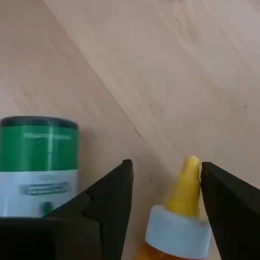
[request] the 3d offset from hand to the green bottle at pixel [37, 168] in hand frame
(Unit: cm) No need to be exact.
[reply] 5 cm left; 1 cm up; 1 cm back
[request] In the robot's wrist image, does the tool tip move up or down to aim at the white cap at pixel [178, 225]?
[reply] down
